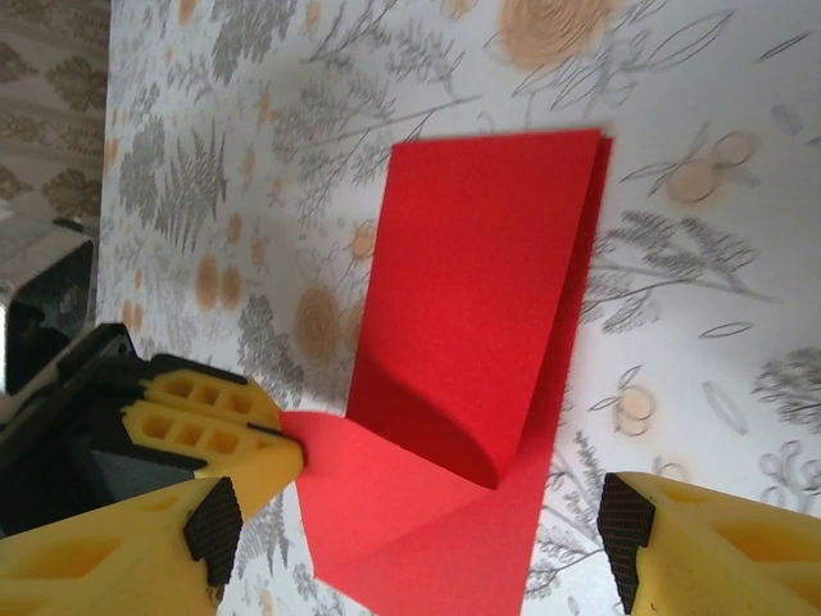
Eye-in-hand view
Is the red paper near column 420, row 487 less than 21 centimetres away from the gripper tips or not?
Yes
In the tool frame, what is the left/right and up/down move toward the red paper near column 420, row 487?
0.2 centimetres to the right / 6.8 centimetres down
